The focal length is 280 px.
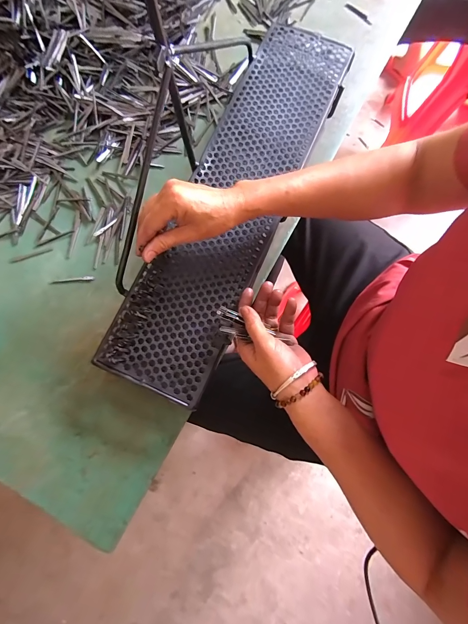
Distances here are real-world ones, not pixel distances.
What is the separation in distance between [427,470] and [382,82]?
1584 millimetres

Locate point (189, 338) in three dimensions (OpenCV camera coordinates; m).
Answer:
(-0.058, 0.032, 0.367)

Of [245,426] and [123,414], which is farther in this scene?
[245,426]

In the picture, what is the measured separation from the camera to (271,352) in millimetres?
306

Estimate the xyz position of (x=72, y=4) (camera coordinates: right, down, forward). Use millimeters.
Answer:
(-283, -540, 450)

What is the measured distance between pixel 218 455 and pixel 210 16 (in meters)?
1.195

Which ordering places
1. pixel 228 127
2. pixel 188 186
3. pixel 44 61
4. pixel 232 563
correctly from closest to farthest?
pixel 188 186 → pixel 228 127 → pixel 44 61 → pixel 232 563

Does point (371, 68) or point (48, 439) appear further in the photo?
point (371, 68)

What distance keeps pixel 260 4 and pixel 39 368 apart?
78.7 cm

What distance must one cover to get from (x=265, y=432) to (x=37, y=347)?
392mm

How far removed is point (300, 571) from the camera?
994 millimetres

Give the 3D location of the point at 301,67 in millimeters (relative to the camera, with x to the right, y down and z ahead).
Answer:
(108, -398, 424)

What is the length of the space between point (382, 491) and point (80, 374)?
0.405 meters

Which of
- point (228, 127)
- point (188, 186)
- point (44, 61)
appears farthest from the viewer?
point (44, 61)

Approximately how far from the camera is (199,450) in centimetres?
101.7

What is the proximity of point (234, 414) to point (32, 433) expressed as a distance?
0.996 feet

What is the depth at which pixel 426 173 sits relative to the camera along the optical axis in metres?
0.290

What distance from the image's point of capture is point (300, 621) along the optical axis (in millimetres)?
956

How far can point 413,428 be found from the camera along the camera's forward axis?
0.245 m

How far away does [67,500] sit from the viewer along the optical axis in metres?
0.399

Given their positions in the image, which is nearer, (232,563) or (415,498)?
(415,498)

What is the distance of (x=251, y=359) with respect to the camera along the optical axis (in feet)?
1.074

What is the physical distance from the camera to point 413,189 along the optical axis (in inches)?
12.08
